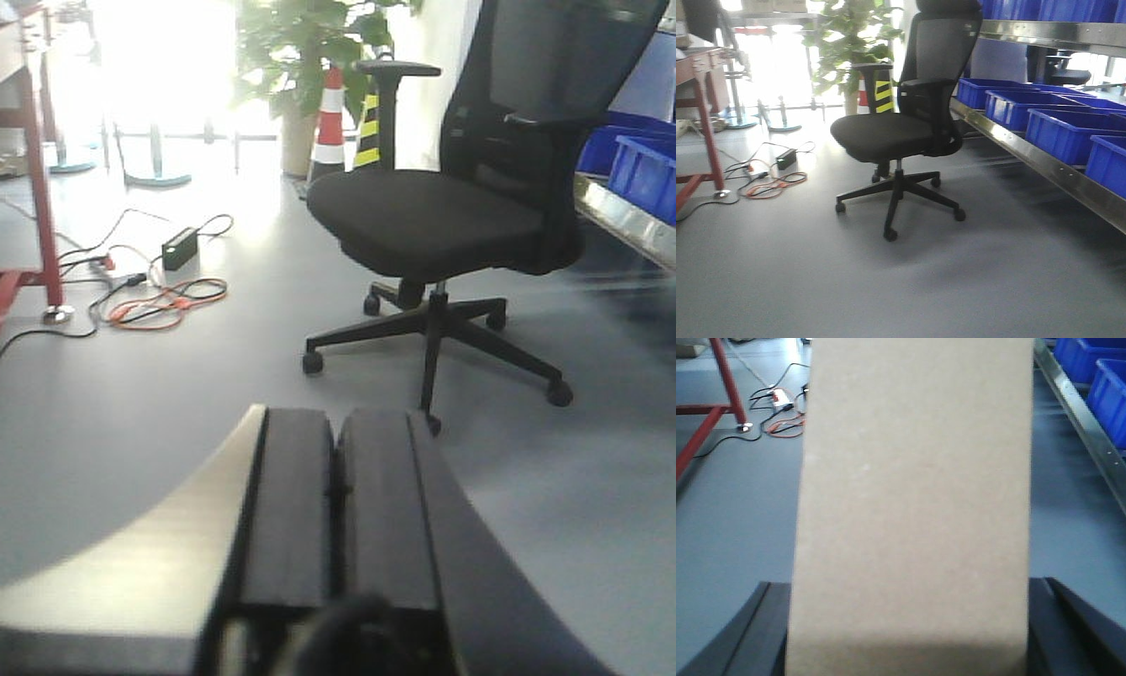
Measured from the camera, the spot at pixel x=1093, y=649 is 7.8 cm away.
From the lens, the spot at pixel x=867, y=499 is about 8.0 cm away.
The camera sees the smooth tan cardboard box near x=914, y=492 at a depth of 8.0 cm.
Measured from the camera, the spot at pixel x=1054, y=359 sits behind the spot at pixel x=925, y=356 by 169.7 cm.
